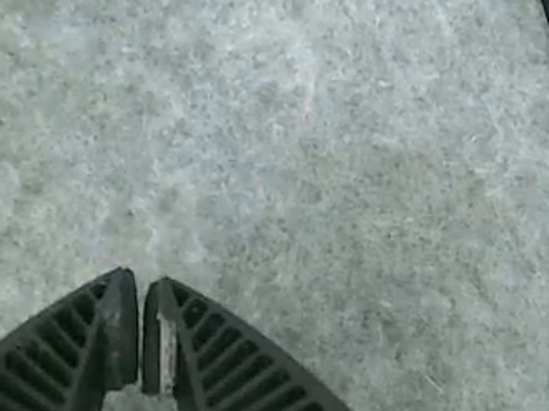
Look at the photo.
**Question:** In this picture, how far from the camera is the surface at (210, 203) in cm?
**Answer:** 16.6 centimeters

**Question:** Looking at this photo, what's the depth of the surface at (388, 252) in cm?
**Answer:** 18.1 centimeters

**Question:** Guess how far the surface at (370, 268) is from the lens. Use cm.
**Answer:** 17.8 centimeters

**Question:** Along the viewing direction, how far away is the surface at (77, 158) in cm?
**Answer:** 15.6 centimeters

**Question:** Distance of the surface at (473, 117) from the lens in cm?
**Answer:** 20.0 centimeters

**Question:** What is the depth value of the surface at (450, 95) in cm?
**Answer:** 19.8 centimeters

**Question:** what is distance between the surface at (450, 95) and the surface at (210, 203)
Use cm.
**Answer:** 7.3 centimeters

